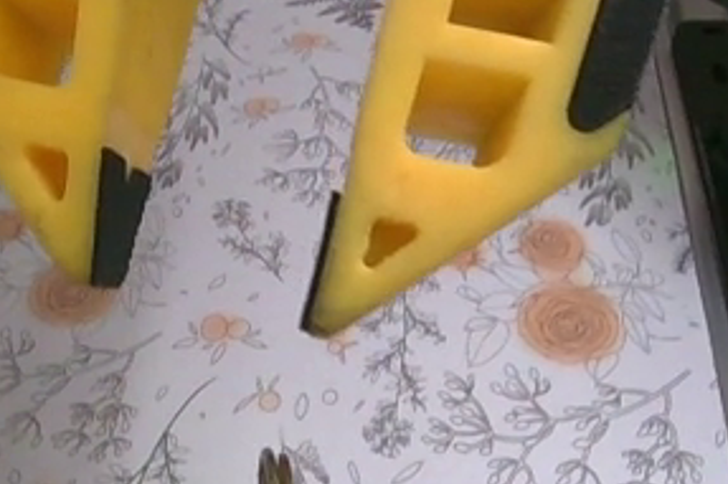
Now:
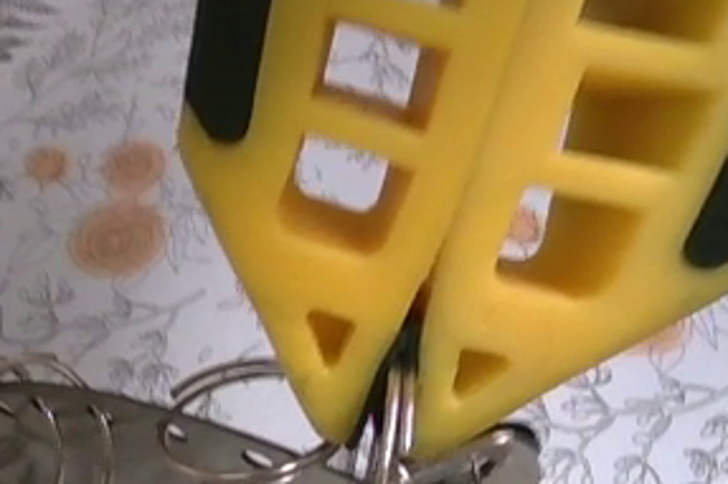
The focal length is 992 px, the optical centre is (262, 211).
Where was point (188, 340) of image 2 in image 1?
[146, 380]
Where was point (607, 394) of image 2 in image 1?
[547, 403]
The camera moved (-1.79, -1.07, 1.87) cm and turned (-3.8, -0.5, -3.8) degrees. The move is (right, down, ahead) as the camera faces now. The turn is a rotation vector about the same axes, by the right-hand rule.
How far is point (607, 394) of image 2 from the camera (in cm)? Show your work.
In image 1: (547, 403)
Lens distortion: small
Corrected for the turn = (547, 403) rotated by (3.8, 0.5, 3.8) degrees = (542, 354)
Disparity in x = 542 − 607 = -65 px
Pixels from centre = 542 − 262 = 280 px
Depth = (focal length × move right − pixels from centre × move ahead) ÷ disparity = (992 × (-1.79) − 280 × 1.87) ÷ (-65) = (-1775.68 − 523.6) ÷ (-65) = -2299.28 ÷ (-65) = 35.4 cm
